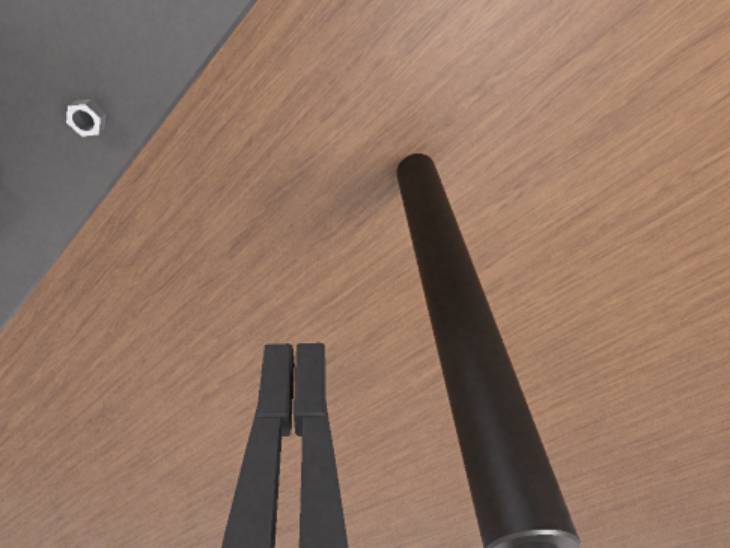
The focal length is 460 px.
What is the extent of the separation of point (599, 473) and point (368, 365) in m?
1.231

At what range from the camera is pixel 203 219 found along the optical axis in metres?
1.120

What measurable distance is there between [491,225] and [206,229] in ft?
2.353

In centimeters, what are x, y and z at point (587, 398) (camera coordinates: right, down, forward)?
(77.3, 43.4, 167.6)

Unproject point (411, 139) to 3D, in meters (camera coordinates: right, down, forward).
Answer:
(0.101, -0.297, 1.027)

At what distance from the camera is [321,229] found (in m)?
1.162

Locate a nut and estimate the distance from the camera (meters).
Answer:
(80, 124), 0.187 meters

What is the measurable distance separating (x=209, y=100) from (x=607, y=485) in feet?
7.241

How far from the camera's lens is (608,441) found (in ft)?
6.122

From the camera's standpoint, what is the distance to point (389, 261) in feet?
4.066

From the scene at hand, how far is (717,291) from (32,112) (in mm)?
1641

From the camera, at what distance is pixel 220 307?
4.304 feet

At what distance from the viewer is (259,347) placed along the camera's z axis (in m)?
1.426

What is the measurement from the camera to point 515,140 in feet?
3.434

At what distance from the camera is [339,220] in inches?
45.21
